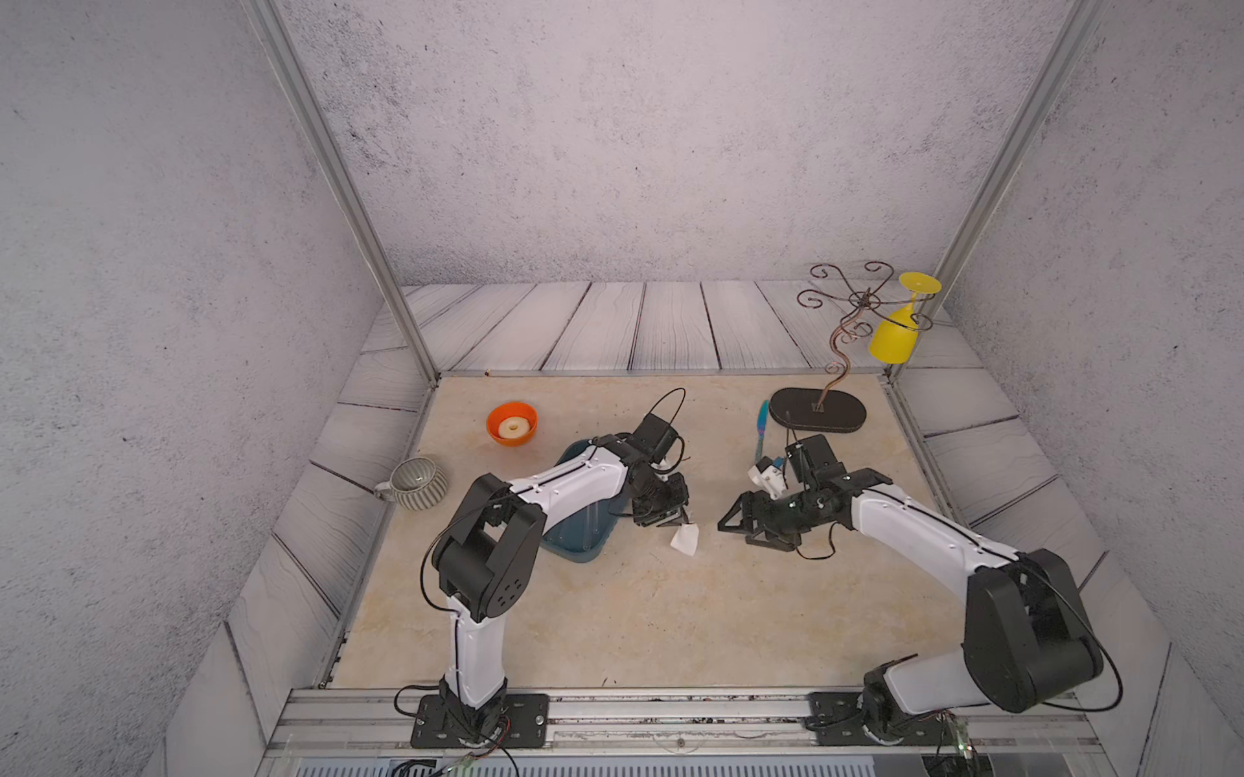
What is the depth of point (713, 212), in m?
0.967
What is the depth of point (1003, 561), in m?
0.464
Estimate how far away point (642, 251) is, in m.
1.028
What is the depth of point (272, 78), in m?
0.752
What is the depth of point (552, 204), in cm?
95.1
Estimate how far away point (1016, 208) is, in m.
0.879
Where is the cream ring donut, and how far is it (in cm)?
(510, 427), 107.6 cm
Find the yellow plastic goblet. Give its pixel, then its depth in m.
(894, 340), 0.988 m
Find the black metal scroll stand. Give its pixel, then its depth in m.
(829, 410), 1.129 m
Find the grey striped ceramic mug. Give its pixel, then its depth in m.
(406, 486), 1.008 m
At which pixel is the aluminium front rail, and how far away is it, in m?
(680, 723), 0.756 m
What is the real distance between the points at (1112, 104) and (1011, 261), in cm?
25.3
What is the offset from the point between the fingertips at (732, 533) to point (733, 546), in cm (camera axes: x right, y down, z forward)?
1.9, 4.7, 9.3
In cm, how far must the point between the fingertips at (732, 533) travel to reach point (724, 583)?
11.2
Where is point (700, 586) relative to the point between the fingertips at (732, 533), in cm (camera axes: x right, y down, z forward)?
-5.1, 10.6, 3.9
